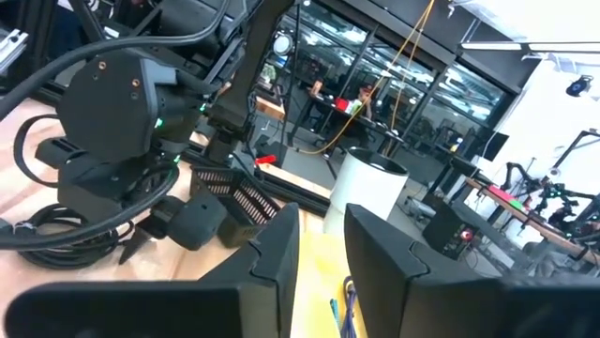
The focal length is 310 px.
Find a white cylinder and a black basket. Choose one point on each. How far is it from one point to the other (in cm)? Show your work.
White cylinder: pixel (371, 176), depth ~ 46.3 cm
Black basket: pixel (250, 207), depth ~ 53.6 cm
Difference across the image ~ 20.2 cm
Depth difference = 53.6 - 46.3 = 7.3 cm
Straight-line distance = sqrt(difference across the image**2 + depth difference**2) = sqrt(20.2**2 + 7.3**2) = 21.5 cm
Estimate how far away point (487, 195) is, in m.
3.21
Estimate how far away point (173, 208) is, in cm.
31.0
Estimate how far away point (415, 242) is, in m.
0.08
